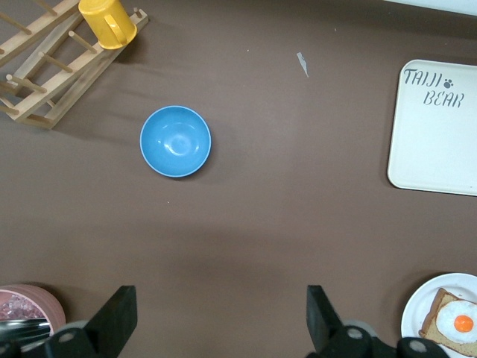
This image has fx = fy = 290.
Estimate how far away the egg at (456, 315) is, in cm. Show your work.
True size ≈ 8.6 cm
Edges: (456, 300), (456, 342)
Size in pixels = 342 - 300 = 42 px
Distance from the camera = focal length × true size / size in pixels = 290 × 8.6 / 42 = 59.4 cm
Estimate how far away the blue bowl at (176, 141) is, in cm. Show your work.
True size ≈ 13.6 cm
Edges: (175, 106), (175, 177)
Size in pixels = 177 - 106 = 71 px
Distance from the camera = focal length × true size / size in pixels = 290 × 13.6 / 71 = 55.5 cm
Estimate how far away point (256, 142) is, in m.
0.595
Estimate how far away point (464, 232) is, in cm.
60.9
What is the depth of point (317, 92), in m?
0.590
